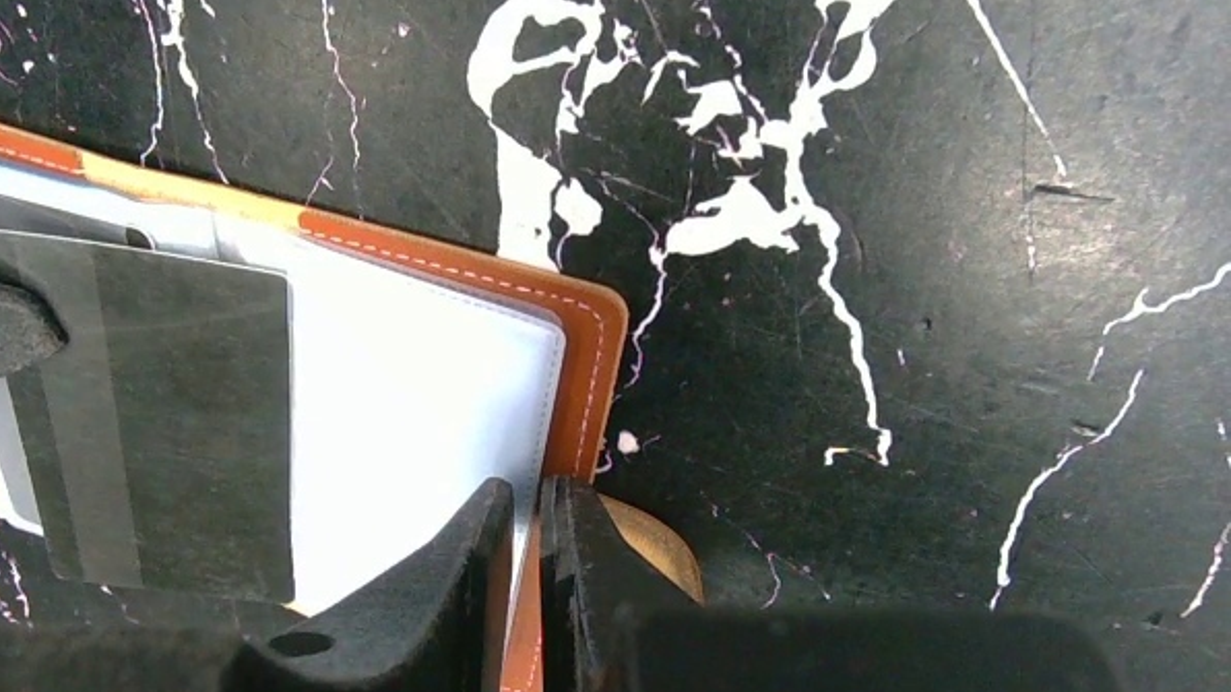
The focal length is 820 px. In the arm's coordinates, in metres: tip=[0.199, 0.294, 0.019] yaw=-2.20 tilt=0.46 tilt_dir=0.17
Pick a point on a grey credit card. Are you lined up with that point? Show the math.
Grey credit card: at (153, 424)
Where the gripper would land: (533, 482)
Offset right in the picture: about -0.080 m
Offset up in the picture: about 0.000 m
Picture right, in the arm's axes = (cos(yaw), sin(yaw)) = (cos(-2.20), sin(-2.20)) = (-0.589, -0.808)
Picture up, in the arm's axes = (-sin(yaw), cos(yaw)) = (0.808, -0.589)
Move = offset right * picture right + offset up * picture up = -0.080 * (-0.589, -0.808) + 0.000 * (0.808, -0.589) = (0.047, 0.065) m
New position = tip + move = (0.199, 0.294) + (0.047, 0.065) = (0.246, 0.359) m
Distance to move = sqrt(0.047^2 + 0.065^2) = 0.080 m
Lined up (within 0.02 m)? 0.080 >= 0.02, so no
